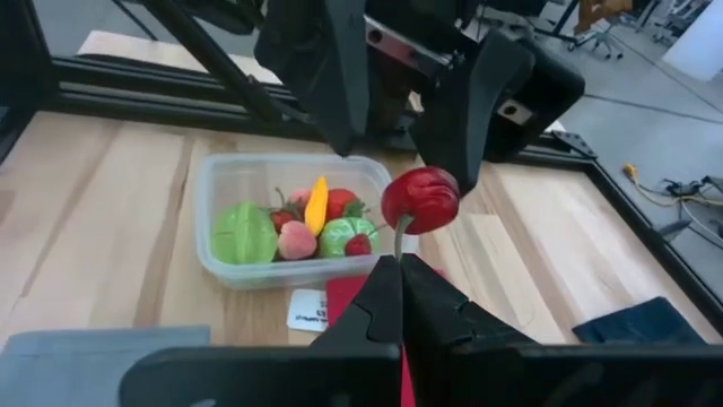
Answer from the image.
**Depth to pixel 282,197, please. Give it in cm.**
33.2

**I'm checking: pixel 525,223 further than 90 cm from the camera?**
No

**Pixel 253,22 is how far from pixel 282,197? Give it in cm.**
18.8

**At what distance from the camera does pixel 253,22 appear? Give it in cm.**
16.1

